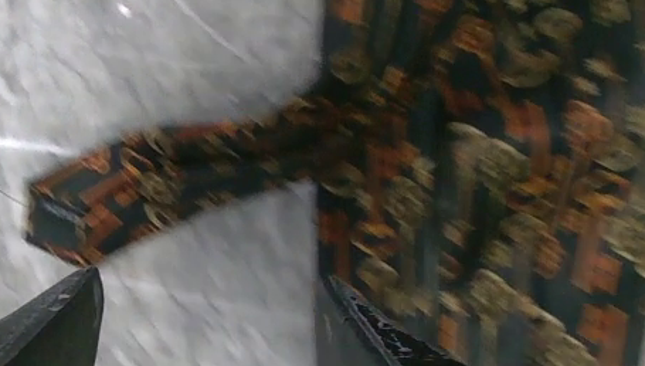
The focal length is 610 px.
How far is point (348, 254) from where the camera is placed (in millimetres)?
176

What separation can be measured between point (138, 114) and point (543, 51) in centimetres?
12.0

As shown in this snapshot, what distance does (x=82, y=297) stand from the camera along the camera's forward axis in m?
0.121

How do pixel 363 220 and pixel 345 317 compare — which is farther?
pixel 363 220

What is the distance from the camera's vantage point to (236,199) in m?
0.187

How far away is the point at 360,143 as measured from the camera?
17.0 cm

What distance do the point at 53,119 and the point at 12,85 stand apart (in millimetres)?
22

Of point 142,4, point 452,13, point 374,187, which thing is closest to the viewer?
point 452,13

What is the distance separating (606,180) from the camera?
160mm

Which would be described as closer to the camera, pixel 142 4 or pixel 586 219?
pixel 586 219

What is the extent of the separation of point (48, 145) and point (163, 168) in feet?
0.182

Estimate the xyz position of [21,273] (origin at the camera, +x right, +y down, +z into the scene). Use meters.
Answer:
(-0.110, 0.033, 0.210)

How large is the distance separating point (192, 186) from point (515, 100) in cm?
9.1

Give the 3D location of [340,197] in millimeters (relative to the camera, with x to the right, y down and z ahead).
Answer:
(5, 4, 178)

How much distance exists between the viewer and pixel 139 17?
0.641 ft

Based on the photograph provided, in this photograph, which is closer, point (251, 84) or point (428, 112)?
point (428, 112)

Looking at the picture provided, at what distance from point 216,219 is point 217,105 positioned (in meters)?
0.035

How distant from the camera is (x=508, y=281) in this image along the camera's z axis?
0.169m

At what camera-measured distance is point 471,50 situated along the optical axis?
0.164 meters

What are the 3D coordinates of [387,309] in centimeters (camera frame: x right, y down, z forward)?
(1.7, 3.5, 17.2)

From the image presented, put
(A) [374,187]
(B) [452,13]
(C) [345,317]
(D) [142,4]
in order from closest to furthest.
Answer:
(C) [345,317] < (B) [452,13] < (A) [374,187] < (D) [142,4]

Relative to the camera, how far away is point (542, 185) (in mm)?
161

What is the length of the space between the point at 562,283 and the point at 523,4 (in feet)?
0.233
